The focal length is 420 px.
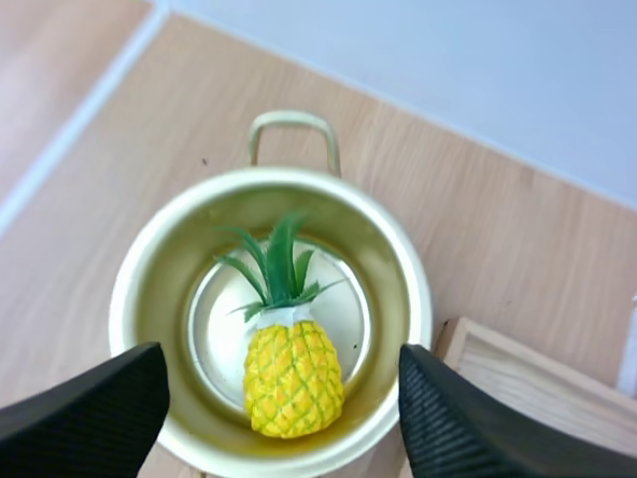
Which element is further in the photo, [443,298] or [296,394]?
[443,298]

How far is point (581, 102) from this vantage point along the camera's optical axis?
0.864 feet

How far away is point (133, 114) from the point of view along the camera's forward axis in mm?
364

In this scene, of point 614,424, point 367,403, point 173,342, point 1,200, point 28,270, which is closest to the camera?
point 367,403

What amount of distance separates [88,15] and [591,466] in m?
0.495

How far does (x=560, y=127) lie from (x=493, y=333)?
15.2 cm

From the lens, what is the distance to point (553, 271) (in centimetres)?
31.7

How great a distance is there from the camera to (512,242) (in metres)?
0.326

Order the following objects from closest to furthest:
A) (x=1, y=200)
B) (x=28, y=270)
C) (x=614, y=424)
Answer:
1. (x=614, y=424)
2. (x=28, y=270)
3. (x=1, y=200)

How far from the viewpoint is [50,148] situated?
350 millimetres

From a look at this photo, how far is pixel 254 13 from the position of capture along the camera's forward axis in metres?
0.344

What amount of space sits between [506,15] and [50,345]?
1.190 feet

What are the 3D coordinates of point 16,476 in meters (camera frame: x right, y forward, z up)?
(-0.045, 0.063, -0.036)

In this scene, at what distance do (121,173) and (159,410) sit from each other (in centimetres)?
27.7

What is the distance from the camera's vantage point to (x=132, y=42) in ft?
1.287

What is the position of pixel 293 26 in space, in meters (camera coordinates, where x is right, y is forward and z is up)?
(-0.020, 0.336, 0.170)

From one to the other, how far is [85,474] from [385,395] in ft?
0.528

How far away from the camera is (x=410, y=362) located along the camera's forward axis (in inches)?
4.15

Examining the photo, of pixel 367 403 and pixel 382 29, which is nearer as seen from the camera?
pixel 367 403

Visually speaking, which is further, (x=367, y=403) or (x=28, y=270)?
(x=28, y=270)

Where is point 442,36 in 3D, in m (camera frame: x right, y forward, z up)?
(0.081, 0.269, 0.132)

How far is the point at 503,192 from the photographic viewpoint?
342 millimetres

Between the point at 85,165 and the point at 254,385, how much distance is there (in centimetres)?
24.1
